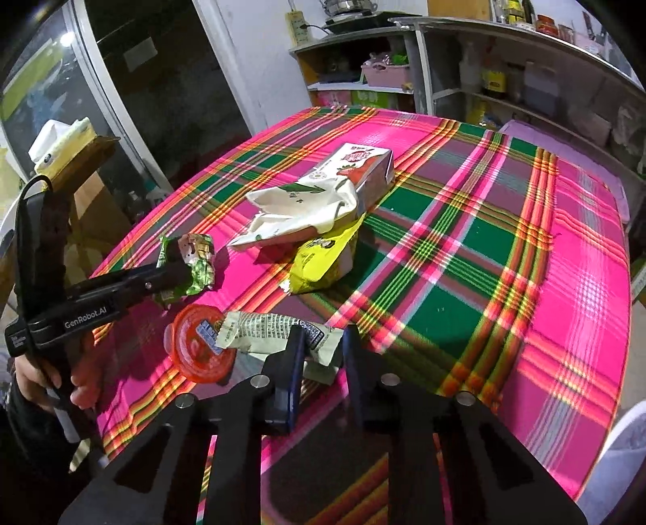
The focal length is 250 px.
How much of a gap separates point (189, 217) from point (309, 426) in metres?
0.288

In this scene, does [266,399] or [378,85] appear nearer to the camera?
[266,399]

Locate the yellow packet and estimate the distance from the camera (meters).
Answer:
(323,259), 0.132 meters

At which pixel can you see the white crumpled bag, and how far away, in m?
(307, 210), 0.154 m

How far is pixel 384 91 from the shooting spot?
80.5 cm

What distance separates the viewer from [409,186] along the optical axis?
0.209 meters

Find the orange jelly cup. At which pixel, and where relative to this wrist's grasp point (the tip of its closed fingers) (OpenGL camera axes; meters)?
(194, 351), offset (-0.079, -0.013, -0.004)

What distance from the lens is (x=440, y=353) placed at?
0.118 meters

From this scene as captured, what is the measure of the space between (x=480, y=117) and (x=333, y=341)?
4.139 feet

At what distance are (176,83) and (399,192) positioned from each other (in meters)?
3.088

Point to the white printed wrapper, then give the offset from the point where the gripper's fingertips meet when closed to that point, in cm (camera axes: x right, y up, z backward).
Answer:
(267,333), offset (-2.9, 0.5, 0.6)

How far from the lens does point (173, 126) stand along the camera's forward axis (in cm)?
211.8

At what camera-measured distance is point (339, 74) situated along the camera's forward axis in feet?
3.177

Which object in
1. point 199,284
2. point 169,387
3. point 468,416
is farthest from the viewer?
point 199,284

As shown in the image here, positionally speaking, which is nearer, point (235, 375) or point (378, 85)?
point (235, 375)

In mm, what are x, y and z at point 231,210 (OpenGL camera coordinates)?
(-103, 70, -266)

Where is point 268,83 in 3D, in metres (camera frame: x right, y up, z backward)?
(-0.276, 0.987, -1.008)

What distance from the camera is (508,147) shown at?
0.215 m

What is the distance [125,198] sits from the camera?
3.371 feet

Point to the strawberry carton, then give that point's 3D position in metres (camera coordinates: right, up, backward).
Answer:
(359,170), at (0.031, 0.080, -0.184)

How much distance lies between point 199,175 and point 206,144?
272.0 cm

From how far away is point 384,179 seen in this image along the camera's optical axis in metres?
0.198
